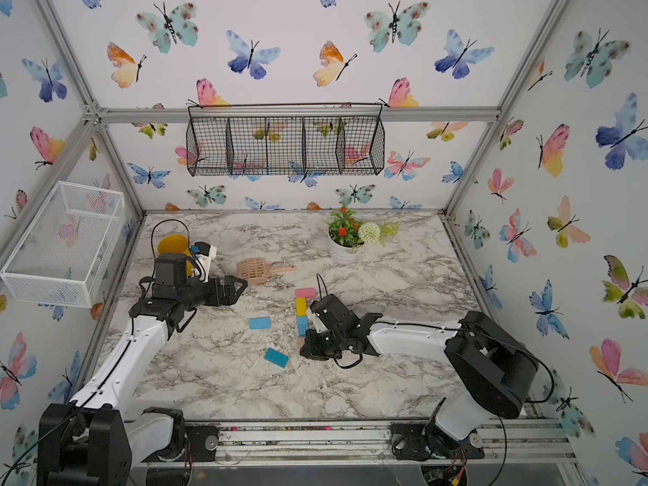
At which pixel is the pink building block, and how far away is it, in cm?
(300, 293), 102.3 cm
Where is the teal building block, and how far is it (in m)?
(281, 360), 0.880 m
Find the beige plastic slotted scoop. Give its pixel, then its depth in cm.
(253, 270), 104.7 cm
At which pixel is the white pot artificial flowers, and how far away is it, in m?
(347, 235), 0.970 m
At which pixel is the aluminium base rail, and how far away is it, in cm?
(253, 442), 76.7 cm
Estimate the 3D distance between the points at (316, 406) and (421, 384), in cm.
28.2
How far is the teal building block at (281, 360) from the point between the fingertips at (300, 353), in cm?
5.5
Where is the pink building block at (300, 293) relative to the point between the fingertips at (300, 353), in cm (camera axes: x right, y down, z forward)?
1.0, -13.7, 14.7
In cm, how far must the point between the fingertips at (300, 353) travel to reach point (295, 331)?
7.1
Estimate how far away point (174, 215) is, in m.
1.25
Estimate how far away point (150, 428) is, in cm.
57.3
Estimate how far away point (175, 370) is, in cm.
86.5
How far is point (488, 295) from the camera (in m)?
1.05
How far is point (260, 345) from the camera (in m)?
0.91
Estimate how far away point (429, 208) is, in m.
1.27
